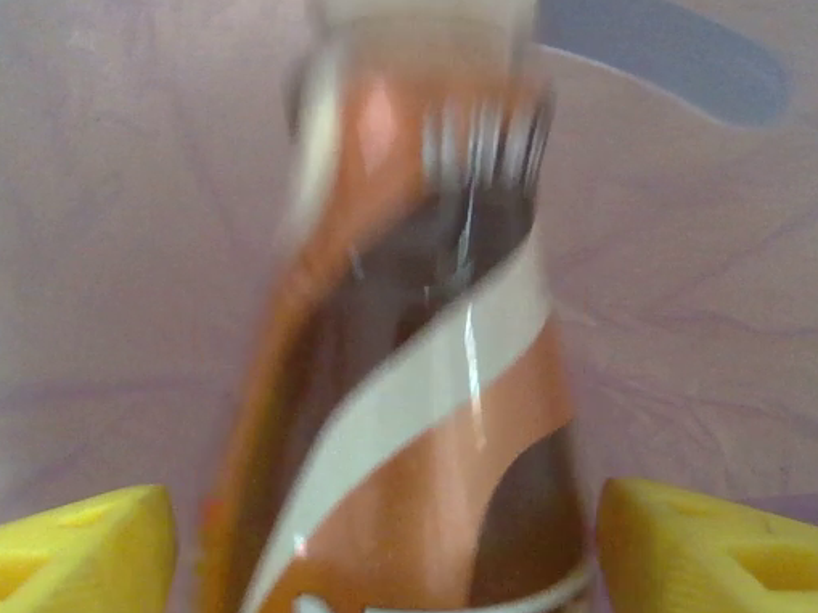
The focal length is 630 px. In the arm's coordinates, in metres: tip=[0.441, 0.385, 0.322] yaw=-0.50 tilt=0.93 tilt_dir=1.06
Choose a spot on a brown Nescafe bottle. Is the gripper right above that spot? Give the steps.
Brown Nescafe bottle: pixel (397, 515)
Where the gripper would land: (386, 512)
Error right in the picture ≈ 0.002 m
Error up in the picture ≈ -0.004 m
Picture right, in the arm's axes = (cos(yaw), sin(yaw)) = (cos(-0.50), sin(-0.50)) = (0.878, -0.479)
Picture up, in the arm's axes = (-sin(yaw), cos(yaw)) = (0.479, 0.878)
Move = error right · picture right + error up · picture up = 0.002 · (0.878, -0.479) + (-0.004) · (0.479, 0.878) = (0.000, -0.004) m
New position = tip + move = (0.441, 0.385) + (0.000, -0.004) = (0.441, 0.381) m
Length of the move = √(0.000² + (-0.004)²) = 0.004 m
Lined up (within 0.02 m)? 0.004 < 0.02, so yes
